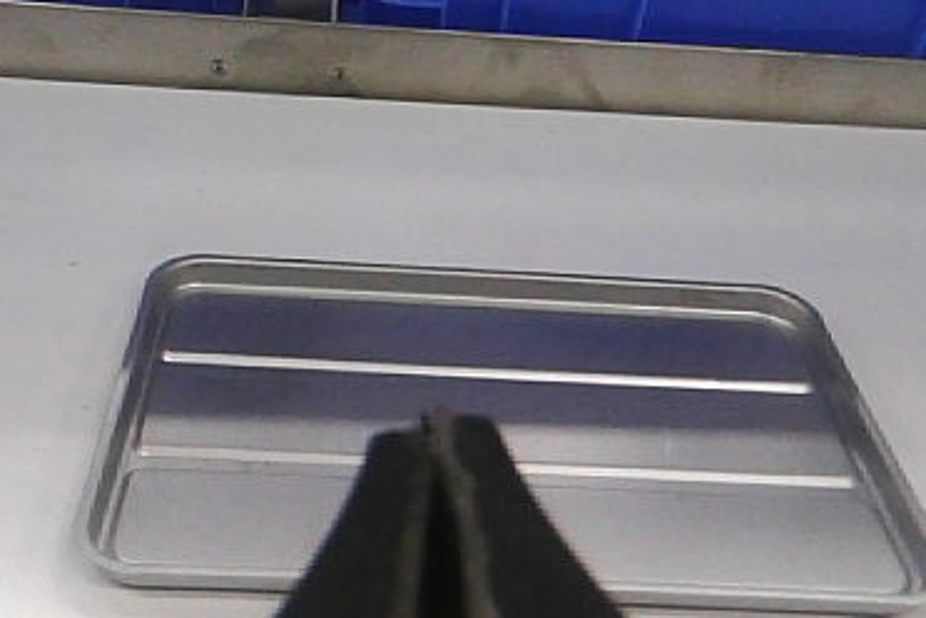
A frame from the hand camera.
Figure out whether the tray located at (688,427) lies left or right of the hand. Answer in a sentence.
Answer: Pretty sure it's right.
Along the gripper's pointing direction, how far is the fingertip plane from the tray located at (688,427)? A rough figure will do. Tell me briefly.
Answer: Approx. 0.24 m.
